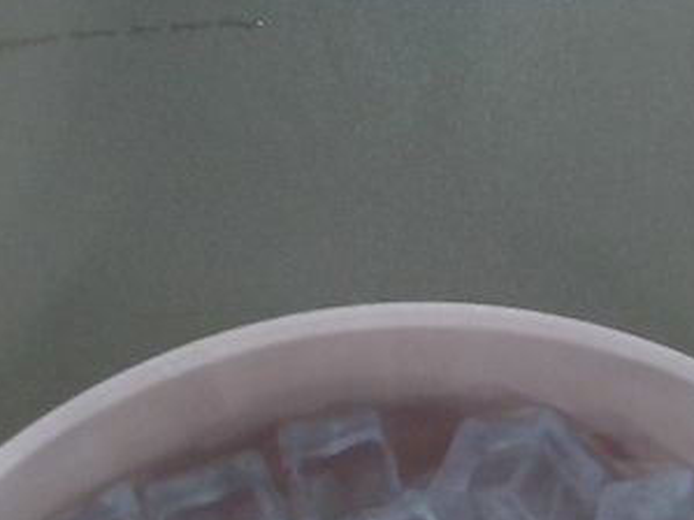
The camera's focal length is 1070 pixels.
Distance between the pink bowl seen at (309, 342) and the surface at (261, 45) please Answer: Just about 126 millimeters.
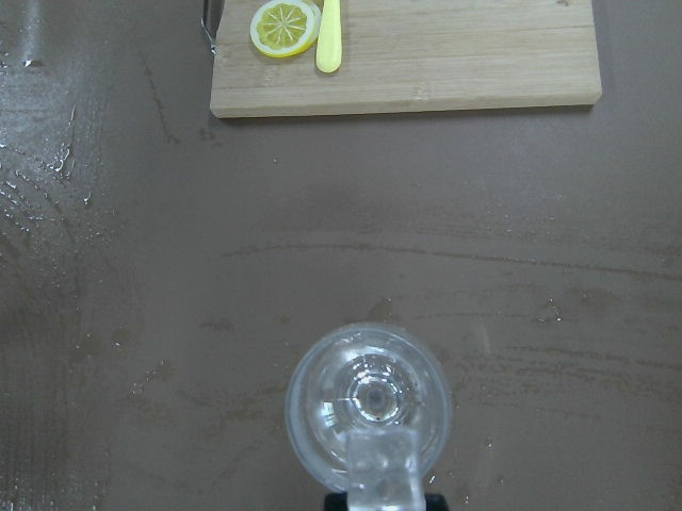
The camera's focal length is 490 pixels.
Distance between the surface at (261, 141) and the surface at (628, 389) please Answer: Just about 353 millimeters.
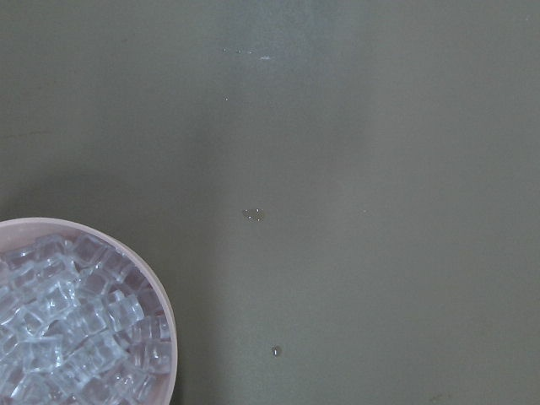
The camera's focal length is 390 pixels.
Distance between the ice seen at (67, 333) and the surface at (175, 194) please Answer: Just about 149 millimeters.
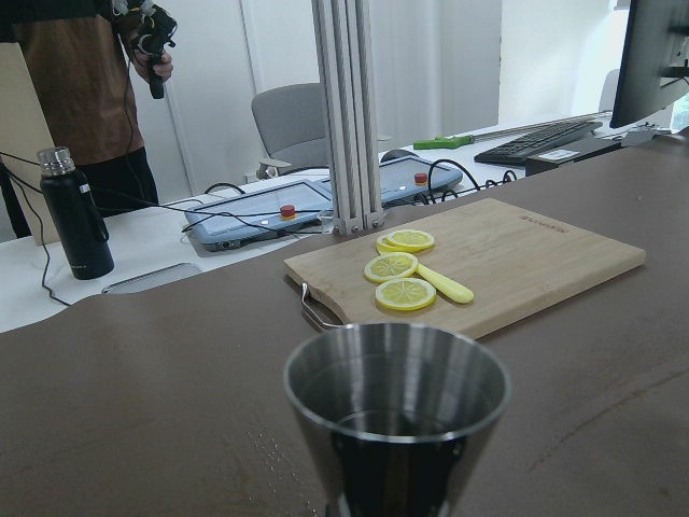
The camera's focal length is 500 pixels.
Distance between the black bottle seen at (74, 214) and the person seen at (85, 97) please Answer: Just about 652 millimeters.
